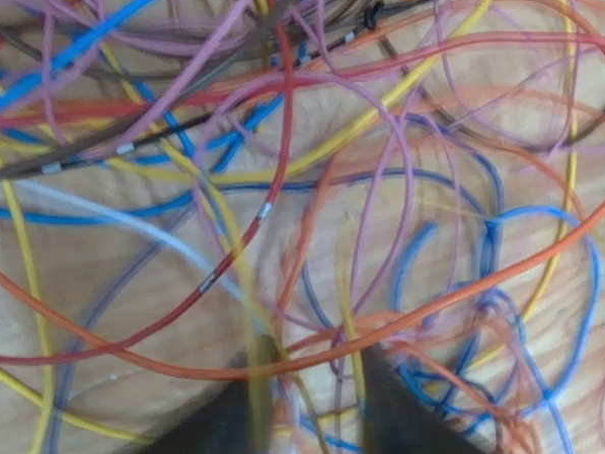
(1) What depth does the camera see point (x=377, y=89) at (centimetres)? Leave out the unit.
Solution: 17.8
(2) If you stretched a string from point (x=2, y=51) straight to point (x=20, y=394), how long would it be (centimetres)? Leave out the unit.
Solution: 7.6
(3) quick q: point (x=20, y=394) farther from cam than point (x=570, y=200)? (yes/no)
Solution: No.
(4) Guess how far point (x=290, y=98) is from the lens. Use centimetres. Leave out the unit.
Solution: 16.8
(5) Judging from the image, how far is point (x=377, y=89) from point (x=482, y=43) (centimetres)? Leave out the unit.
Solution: 3.7
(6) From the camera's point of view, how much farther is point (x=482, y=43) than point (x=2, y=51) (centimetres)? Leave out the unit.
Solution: 5.0
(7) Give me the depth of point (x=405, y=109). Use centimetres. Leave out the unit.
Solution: 18.3
